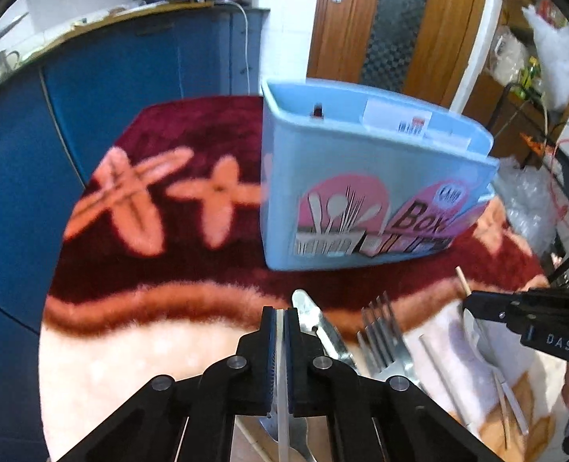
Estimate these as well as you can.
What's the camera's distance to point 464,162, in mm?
Approximately 104mm

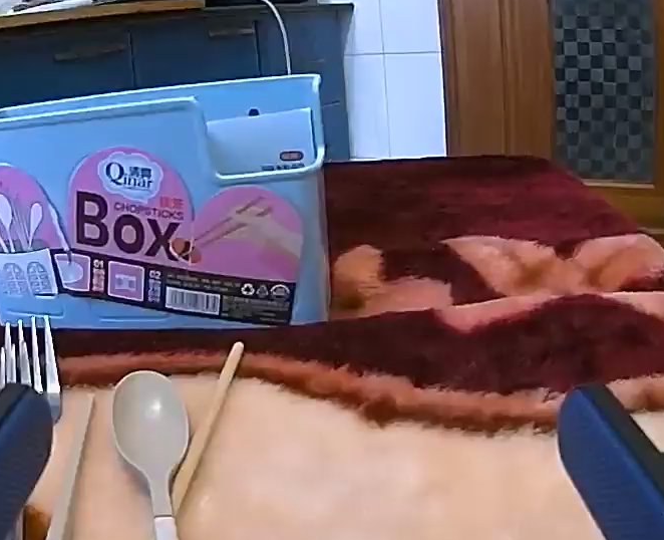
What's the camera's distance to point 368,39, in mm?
Approximately 1595mm

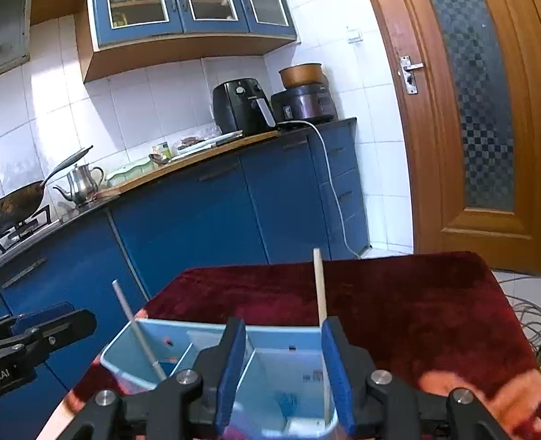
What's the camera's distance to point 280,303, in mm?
Approximately 381mm

